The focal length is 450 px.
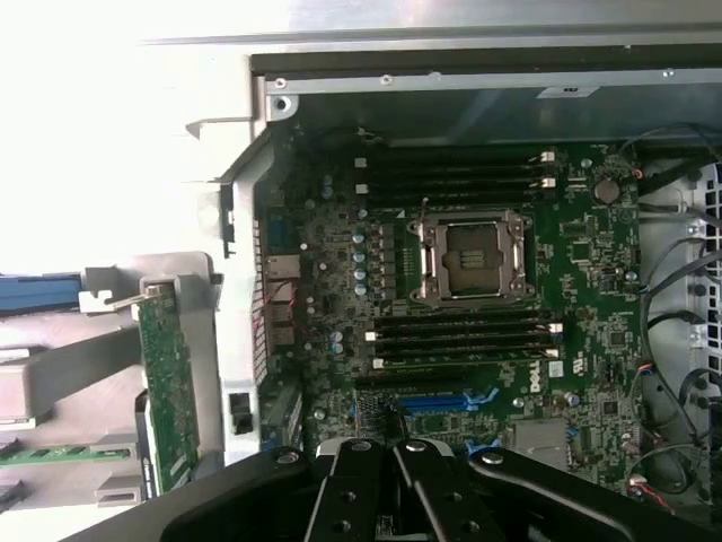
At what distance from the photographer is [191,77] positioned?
0.678 feet

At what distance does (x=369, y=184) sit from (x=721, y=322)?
0.314 metres

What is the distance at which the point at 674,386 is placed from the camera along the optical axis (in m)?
0.382

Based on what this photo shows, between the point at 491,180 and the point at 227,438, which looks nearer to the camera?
the point at 227,438

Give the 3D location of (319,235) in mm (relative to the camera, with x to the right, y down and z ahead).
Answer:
(-32, -33, 357)

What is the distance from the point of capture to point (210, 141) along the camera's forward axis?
0.691 ft

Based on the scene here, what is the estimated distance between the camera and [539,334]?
0.361 meters

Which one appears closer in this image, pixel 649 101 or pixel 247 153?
pixel 247 153

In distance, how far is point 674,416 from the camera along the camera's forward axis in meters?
0.367

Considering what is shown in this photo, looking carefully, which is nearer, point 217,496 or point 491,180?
point 217,496

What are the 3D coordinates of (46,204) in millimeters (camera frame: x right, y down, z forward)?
(-264, -60, 370)

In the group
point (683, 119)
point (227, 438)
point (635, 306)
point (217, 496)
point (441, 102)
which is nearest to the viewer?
point (217, 496)

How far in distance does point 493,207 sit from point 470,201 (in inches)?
0.75

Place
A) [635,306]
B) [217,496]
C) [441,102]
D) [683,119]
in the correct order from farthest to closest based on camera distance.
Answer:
[635,306] → [683,119] → [441,102] → [217,496]

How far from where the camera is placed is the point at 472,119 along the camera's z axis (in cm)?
29.6

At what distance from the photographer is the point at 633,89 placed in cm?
24.3

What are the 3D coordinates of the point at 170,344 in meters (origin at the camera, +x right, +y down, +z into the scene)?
(-0.139, 0.051, 0.326)

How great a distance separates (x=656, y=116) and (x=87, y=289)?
42.5cm

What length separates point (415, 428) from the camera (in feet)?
1.200

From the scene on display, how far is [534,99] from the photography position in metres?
0.262

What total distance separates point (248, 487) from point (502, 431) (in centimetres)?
32.4

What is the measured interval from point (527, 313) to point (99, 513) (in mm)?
400

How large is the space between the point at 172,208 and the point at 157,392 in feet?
0.510
